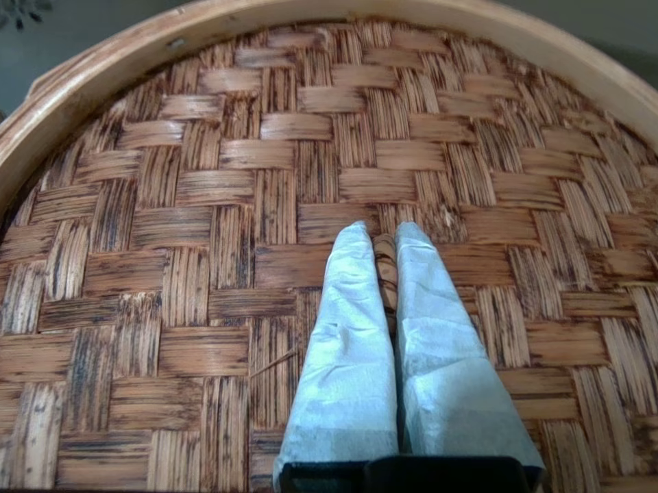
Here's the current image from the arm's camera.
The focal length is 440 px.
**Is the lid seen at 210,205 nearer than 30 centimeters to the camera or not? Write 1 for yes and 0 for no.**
1

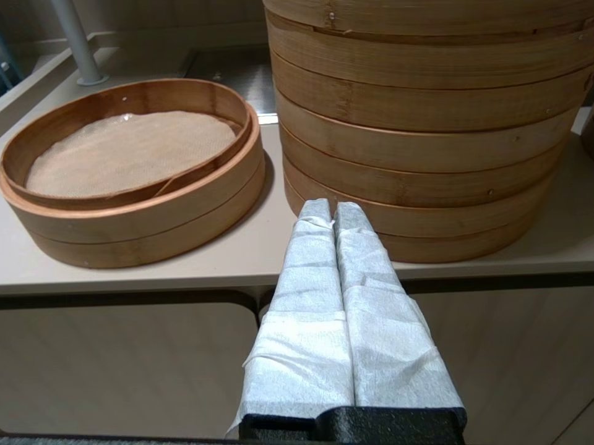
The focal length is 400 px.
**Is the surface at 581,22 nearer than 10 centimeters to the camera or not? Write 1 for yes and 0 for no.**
0

